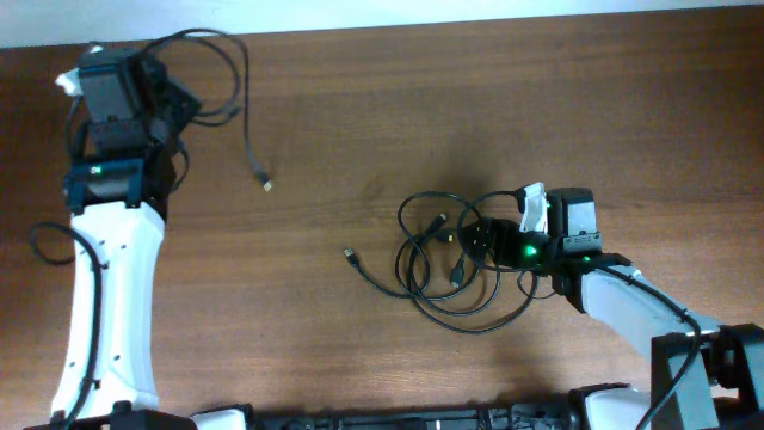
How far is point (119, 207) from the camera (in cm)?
47.0
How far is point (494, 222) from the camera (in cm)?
81.3
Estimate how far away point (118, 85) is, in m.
0.49
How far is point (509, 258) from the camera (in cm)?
81.0
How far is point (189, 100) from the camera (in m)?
0.64
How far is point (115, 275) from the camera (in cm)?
44.5
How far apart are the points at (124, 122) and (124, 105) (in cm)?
1.7
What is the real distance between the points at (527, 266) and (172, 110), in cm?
52.5
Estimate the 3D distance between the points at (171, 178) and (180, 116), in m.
0.14
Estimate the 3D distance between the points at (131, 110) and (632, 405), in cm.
58.4
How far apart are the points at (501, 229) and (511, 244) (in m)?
0.03
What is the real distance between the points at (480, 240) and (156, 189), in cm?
47.4
